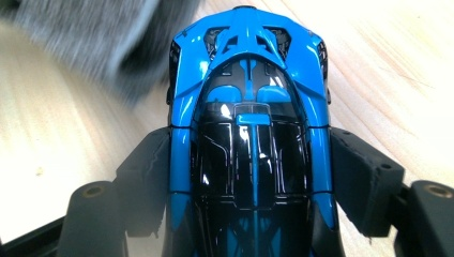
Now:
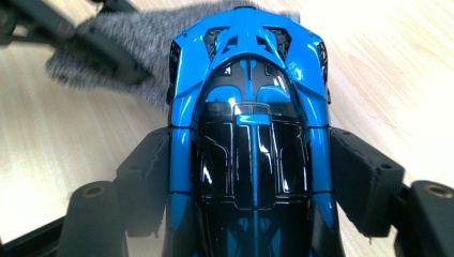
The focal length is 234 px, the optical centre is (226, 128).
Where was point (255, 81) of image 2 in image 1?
moved
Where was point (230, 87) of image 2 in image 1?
moved
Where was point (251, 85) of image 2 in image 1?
moved
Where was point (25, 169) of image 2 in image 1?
out of view
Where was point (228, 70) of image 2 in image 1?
moved
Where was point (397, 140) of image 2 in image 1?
[416, 95]
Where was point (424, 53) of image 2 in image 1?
out of view
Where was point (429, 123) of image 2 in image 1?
out of view
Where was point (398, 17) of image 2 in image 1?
out of view
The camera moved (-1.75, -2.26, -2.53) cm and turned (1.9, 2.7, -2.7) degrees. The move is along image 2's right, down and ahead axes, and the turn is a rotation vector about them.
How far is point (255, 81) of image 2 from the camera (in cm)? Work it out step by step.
In image 1: it moved, so can't triangulate
Depth ≈ 8.3 cm
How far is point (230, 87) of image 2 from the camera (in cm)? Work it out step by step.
In image 1: it moved, so can't triangulate
Depth ≈ 8.3 cm
